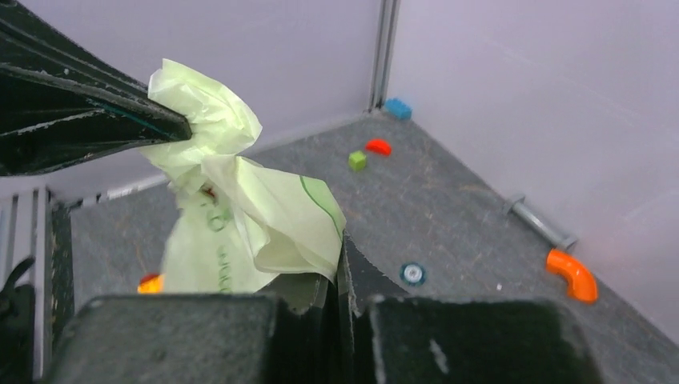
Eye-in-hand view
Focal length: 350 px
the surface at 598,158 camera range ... 479 mm
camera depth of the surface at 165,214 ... 592 mm
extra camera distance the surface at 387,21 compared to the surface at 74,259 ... 208 mm
